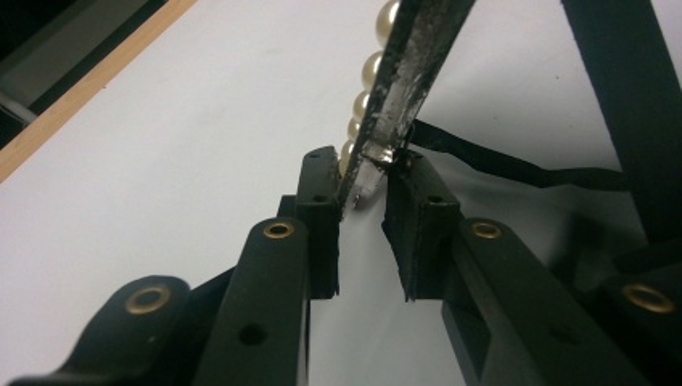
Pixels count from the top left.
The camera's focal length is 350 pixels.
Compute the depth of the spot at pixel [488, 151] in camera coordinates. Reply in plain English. The z-distance from the camera to the spot at pixel [488, 151] is 0.160 m.
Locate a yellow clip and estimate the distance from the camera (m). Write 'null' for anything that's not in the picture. null
